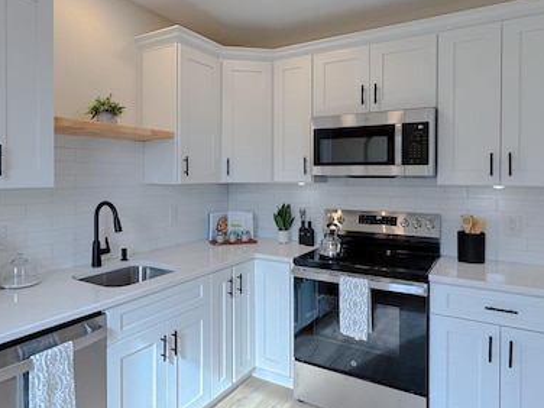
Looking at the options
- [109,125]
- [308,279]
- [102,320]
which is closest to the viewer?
[102,320]

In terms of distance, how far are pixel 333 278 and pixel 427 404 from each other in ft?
2.81

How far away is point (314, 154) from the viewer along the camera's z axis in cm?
328

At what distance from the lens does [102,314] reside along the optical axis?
184 cm

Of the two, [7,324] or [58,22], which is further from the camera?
[58,22]

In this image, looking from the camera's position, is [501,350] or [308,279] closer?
[501,350]

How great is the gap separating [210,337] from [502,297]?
61.8 inches

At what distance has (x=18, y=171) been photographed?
190 centimetres

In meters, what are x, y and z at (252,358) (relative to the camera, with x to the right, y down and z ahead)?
(-0.15, 1.11, 3.19)

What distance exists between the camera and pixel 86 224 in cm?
262

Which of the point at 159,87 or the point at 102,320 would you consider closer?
the point at 102,320

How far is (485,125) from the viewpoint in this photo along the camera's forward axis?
2888mm

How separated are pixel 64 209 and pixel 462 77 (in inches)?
95.9

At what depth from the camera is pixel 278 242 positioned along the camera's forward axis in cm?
370

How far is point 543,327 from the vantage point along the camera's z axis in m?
2.40

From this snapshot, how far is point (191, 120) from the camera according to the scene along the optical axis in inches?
122

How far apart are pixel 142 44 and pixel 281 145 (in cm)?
120

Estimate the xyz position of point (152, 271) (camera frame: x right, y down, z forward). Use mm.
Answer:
(-750, 421, 2743)

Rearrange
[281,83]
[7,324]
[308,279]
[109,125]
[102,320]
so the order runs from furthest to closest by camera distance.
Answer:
[281,83]
[308,279]
[109,125]
[102,320]
[7,324]

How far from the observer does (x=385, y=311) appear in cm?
268

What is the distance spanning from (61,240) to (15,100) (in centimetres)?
87

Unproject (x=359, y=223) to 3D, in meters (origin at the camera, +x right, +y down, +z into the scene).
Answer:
(0.62, 0.16, 3.45)

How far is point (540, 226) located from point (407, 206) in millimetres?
761
